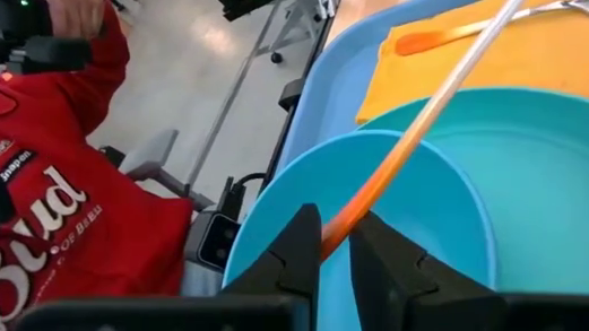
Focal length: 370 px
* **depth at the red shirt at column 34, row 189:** 521 mm
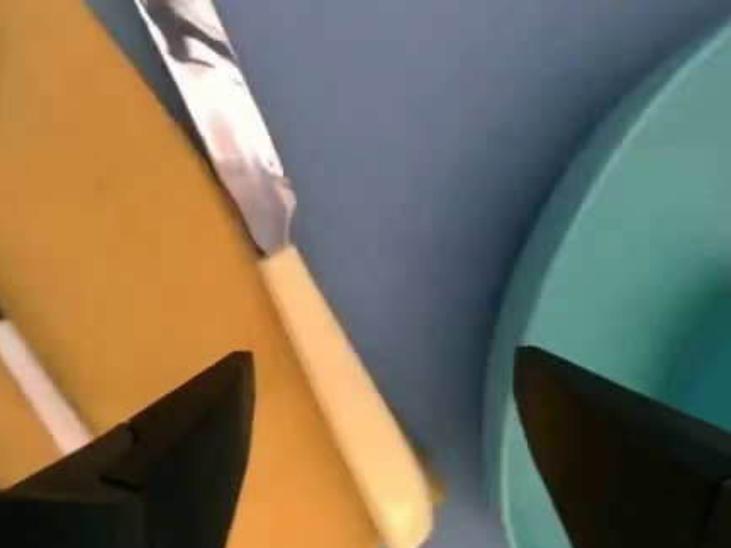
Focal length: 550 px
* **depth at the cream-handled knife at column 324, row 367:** 141 mm
